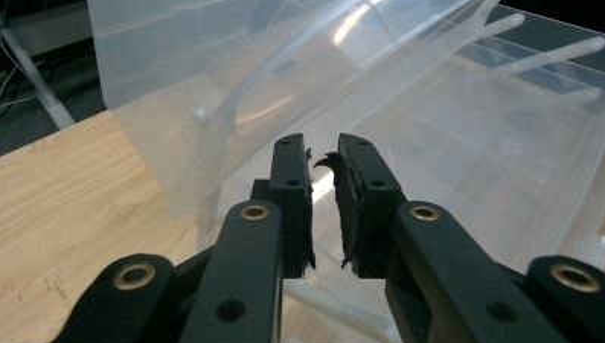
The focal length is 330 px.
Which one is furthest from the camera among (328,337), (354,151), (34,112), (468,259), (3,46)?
(34,112)

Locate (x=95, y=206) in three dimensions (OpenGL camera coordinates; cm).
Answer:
(-21.7, -3.7, -34.1)

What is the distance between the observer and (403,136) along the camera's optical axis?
41.9 cm

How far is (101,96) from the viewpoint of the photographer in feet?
5.058

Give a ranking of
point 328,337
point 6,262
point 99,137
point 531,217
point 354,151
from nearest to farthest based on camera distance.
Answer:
point 354,151, point 328,337, point 6,262, point 531,217, point 99,137

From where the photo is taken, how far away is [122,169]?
377mm

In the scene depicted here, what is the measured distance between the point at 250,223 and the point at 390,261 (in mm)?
37

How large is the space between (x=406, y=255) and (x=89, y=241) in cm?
33.6

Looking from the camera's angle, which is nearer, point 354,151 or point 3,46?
point 354,151

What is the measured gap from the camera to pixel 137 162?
15.14 inches

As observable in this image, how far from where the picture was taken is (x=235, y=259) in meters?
0.062

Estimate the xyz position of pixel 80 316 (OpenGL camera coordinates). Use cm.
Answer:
(-3.5, -2.3, -5.1)

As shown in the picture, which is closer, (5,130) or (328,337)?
(328,337)

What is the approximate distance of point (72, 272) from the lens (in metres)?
0.293

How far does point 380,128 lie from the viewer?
0.425m

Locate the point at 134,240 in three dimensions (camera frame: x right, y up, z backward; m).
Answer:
(-0.162, -0.066, -0.316)

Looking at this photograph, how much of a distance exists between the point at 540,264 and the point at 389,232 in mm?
32

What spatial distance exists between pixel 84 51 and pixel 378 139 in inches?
78.98

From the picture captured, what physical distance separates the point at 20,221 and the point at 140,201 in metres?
0.116

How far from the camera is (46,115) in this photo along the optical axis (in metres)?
1.442

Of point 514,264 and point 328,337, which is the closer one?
point 328,337

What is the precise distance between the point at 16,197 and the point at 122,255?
6.03 inches

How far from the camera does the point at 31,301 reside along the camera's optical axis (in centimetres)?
27.5
